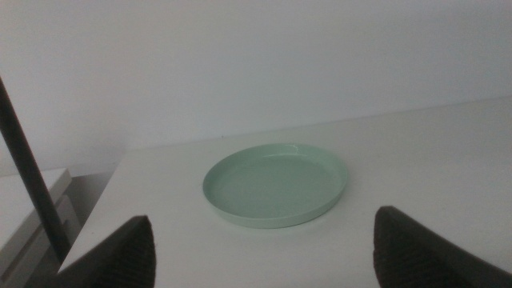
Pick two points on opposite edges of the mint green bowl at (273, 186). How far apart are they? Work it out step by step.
Physical size ≈ 17.7 cm
Edge pixels: (203, 186), (344, 186)
Apparent size = 344 − 203 = 141 px
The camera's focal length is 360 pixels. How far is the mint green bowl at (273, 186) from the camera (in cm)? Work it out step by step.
Depth = focal length × physical size / apparent size = 360 × 17.7 / 141 = 45.2 cm
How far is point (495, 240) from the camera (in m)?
0.326
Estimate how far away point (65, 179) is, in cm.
60.5
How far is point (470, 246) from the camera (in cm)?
32.6
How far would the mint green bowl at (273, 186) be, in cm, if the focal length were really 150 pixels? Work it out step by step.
Depth = focal length × physical size / apparent size = 150 × 17.7 / 141 = 18.8 cm
